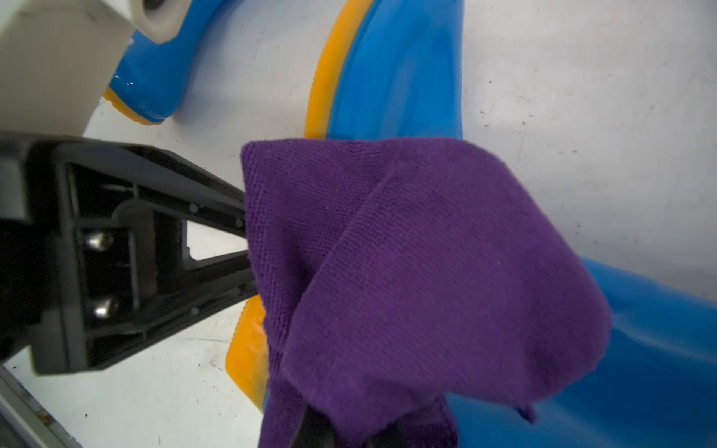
Seen from the camera, the point at (559,66) lies at a depth of 15.8 cm.
The straight-line distance between the point at (118,192) and the point at (645,107) is 25.1 cm.
From the lens, the point at (564,147) is about 14.8 cm away.
Measured from the camera, the point at (118,192) is 7.9 cm away.
From the viewpoint of this photo, the point at (645,107) is 14.0 cm away.
The straight-line distance between the point at (473,115) and the point at (68,423) is 41.2 cm.
From the camera's viewpoint, the closer of the point at (601,116) and the point at (68,423) is the point at (601,116).
